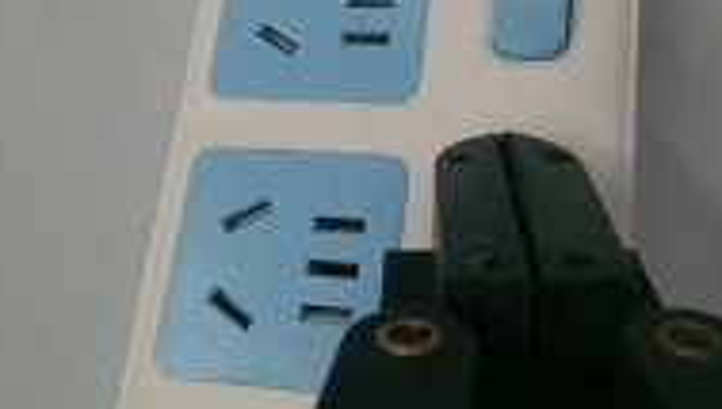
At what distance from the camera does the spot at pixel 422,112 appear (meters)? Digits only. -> 0.12
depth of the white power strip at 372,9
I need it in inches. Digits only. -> 5
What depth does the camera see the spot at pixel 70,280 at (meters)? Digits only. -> 0.16
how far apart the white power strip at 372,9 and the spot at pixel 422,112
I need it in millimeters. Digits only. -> 19
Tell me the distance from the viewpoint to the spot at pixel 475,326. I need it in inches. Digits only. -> 3
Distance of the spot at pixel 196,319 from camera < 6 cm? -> No.
